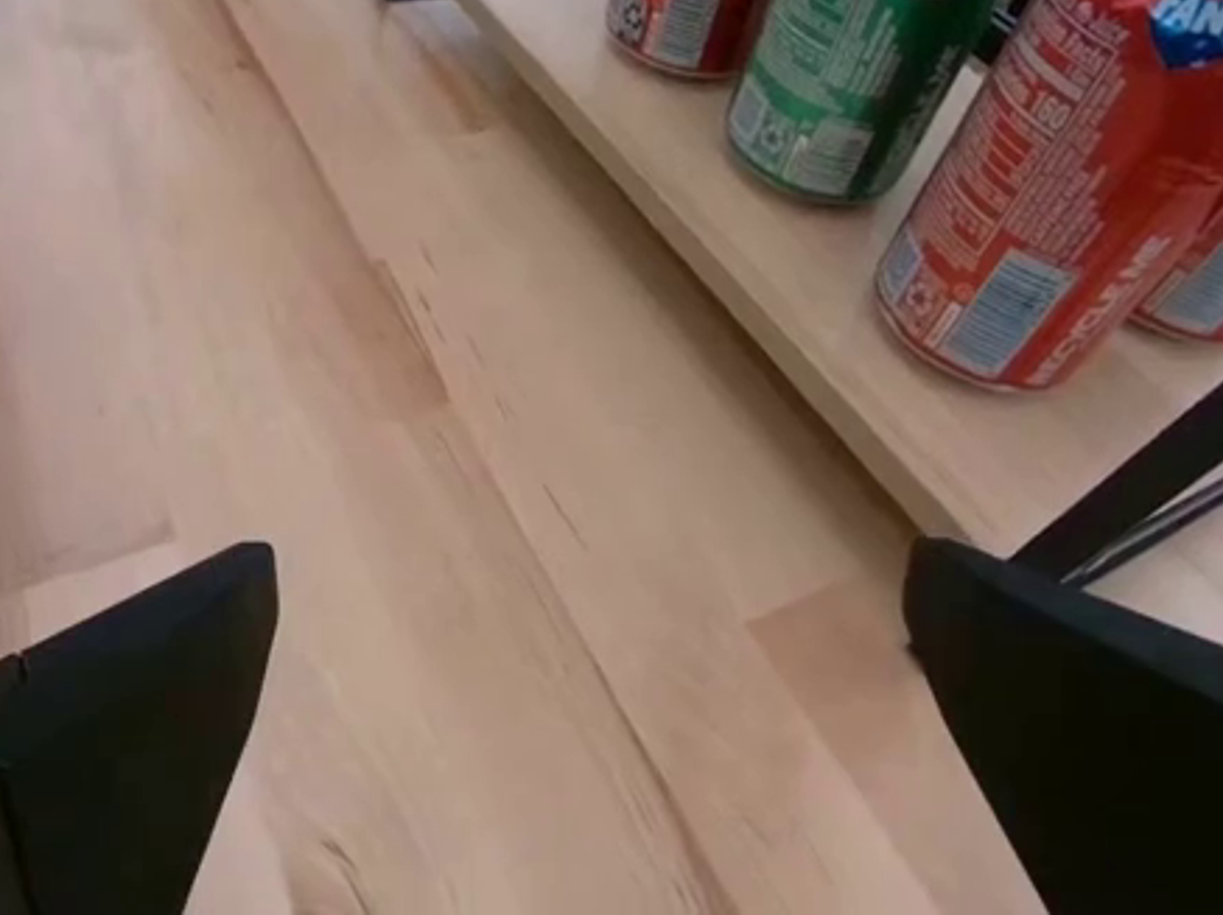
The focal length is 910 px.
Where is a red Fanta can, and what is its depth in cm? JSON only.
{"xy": [1084, 160], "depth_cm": 20.8}
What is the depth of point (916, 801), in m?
0.23
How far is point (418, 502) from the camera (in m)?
0.27
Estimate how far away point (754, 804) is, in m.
0.23
